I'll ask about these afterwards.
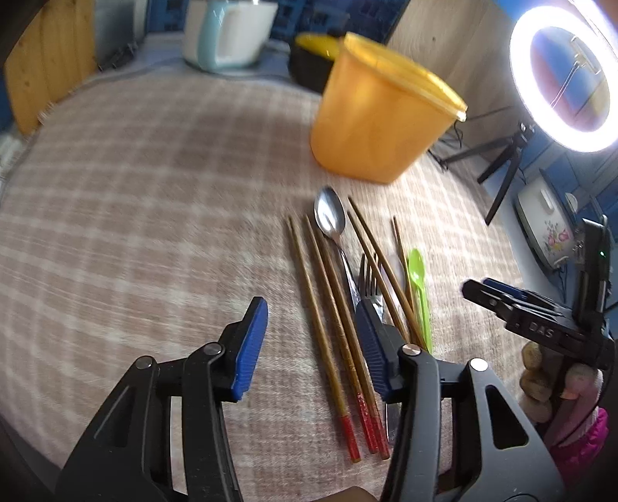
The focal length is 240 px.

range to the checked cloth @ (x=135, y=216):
16.4 centimeters.
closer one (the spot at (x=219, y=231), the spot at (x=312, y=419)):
The spot at (x=312, y=419).
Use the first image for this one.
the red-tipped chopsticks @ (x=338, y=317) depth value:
18.0 centimeters.
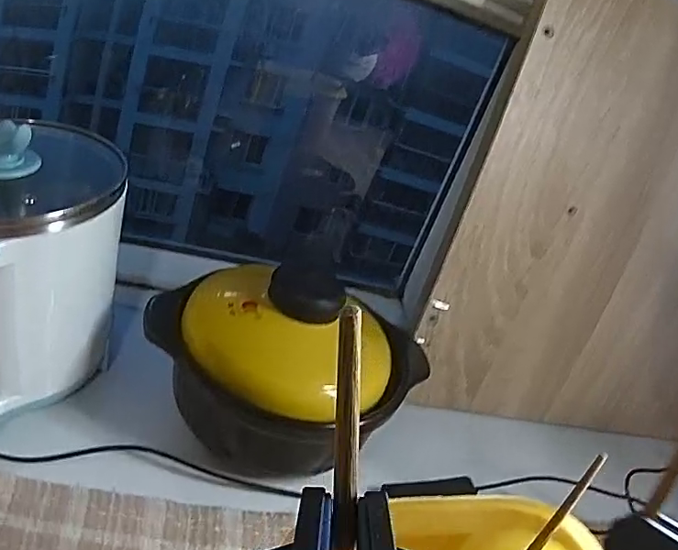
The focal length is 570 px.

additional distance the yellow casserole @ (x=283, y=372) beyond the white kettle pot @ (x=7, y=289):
5.5 centimeters.
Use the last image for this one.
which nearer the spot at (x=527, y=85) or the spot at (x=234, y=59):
The spot at (x=527, y=85).
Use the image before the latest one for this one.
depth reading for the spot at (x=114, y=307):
12.7 centimeters.
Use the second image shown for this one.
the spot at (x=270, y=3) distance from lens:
41.8 centimeters.
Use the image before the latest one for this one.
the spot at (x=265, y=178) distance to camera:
22.8 centimeters.
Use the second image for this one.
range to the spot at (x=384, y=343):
39.6 centimeters.
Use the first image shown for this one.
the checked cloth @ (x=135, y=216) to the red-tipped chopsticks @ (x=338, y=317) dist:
19.2 centimeters.
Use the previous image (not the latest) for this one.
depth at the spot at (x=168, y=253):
16.3 centimeters.
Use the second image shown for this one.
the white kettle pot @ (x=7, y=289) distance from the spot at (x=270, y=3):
29.6 centimeters.
